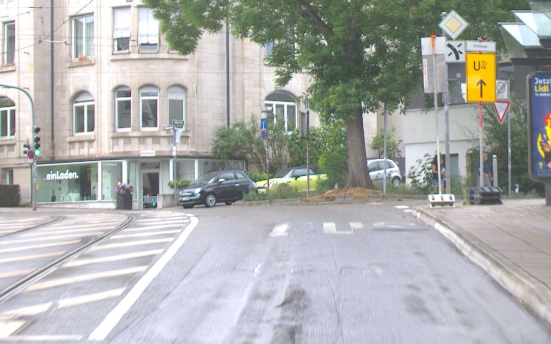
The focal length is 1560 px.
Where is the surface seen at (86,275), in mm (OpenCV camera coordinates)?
(-1916, 1047, 15928)

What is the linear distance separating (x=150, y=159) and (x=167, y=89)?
26.9 feet

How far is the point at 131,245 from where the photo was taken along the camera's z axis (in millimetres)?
19627

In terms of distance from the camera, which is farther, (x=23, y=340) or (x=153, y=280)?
(x=153, y=280)

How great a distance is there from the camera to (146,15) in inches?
2835

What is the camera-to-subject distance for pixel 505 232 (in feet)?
64.2

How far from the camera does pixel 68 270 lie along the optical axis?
16638 millimetres

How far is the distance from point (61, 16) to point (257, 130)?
12114 mm

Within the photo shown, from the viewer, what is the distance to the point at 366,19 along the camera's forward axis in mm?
49266

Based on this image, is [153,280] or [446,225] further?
[446,225]

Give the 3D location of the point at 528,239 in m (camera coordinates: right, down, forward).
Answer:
(3.00, 0.79, 18.46)

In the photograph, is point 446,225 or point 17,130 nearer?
point 446,225

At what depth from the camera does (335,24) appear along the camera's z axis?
49598 mm

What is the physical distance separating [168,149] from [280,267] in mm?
55421

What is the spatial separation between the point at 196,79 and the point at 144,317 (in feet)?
196

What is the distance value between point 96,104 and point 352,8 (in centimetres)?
3216

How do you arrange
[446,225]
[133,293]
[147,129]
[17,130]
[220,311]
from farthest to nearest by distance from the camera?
[17,130] > [147,129] > [446,225] > [133,293] > [220,311]

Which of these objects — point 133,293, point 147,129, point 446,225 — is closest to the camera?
point 133,293

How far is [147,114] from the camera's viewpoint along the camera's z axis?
236ft

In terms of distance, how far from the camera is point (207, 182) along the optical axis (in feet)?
211

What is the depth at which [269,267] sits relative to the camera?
1687 cm

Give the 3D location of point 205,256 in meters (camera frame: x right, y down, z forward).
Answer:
(-0.81, 0.98, 18.11)

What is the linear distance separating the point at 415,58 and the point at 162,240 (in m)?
28.4
